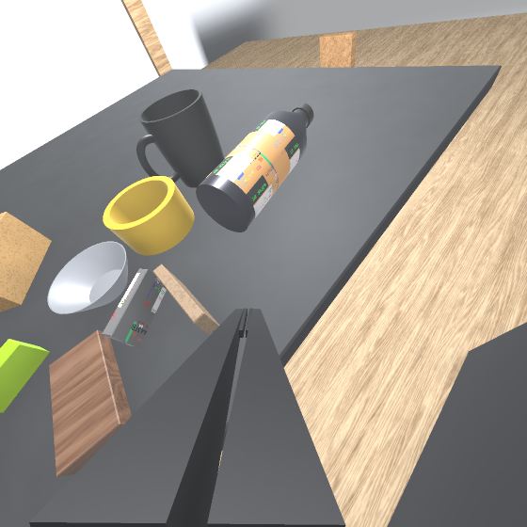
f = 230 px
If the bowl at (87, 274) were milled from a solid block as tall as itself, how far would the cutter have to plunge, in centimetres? 2.8
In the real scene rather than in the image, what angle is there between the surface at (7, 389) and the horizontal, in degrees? 90
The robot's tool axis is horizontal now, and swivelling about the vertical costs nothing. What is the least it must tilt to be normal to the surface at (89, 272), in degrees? 38
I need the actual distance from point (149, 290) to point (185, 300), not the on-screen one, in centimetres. 6.6
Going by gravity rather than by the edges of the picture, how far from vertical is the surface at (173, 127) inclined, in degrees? 0
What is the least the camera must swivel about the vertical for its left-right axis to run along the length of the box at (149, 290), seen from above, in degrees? 78
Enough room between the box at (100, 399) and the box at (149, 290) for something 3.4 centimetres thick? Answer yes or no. No
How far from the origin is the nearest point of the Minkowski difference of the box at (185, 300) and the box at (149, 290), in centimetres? 1.3
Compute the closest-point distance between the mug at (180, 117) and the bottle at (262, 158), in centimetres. 4.9
